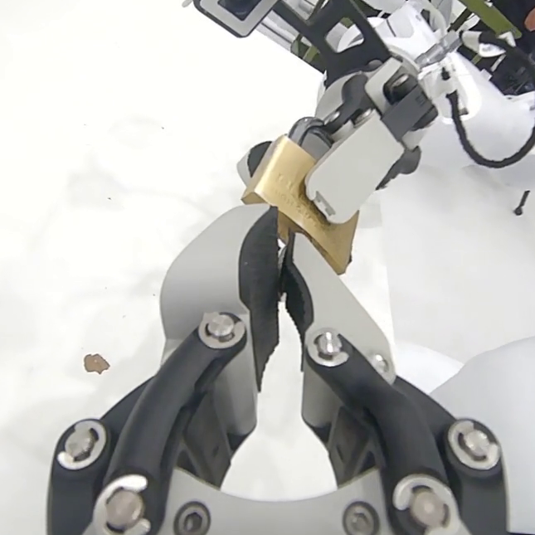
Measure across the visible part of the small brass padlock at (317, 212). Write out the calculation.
True size ≈ 4.4 cm
Edge pixels: (259, 163), (351, 242)
Apparent size = √((351 - 259)² + (242 - 163)²) = 121 px
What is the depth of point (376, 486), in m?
0.064
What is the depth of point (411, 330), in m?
1.548
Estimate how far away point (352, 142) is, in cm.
14.2
